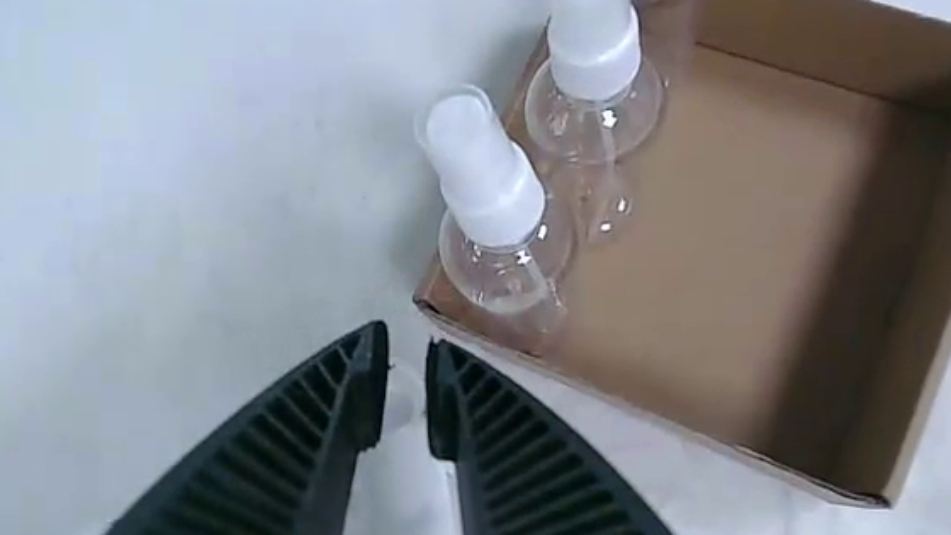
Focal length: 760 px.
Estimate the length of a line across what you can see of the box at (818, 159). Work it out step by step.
True size ≈ 16.6 cm
Opposite edges: (697, 434), (886, 9)
Size in the image = sqrt((886 - 697)^2 + (434 - 9)^2) = 465 px
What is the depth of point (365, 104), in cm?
36.2
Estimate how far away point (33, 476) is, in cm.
32.1
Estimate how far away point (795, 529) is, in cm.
27.3
